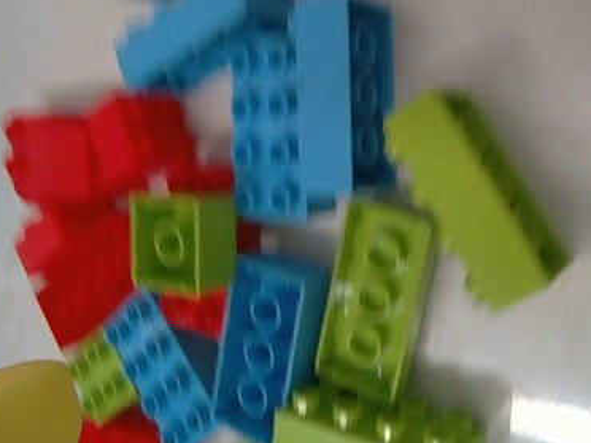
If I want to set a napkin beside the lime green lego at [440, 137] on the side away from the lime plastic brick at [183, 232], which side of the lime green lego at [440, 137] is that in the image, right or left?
right
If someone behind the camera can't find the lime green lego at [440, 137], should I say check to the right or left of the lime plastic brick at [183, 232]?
right
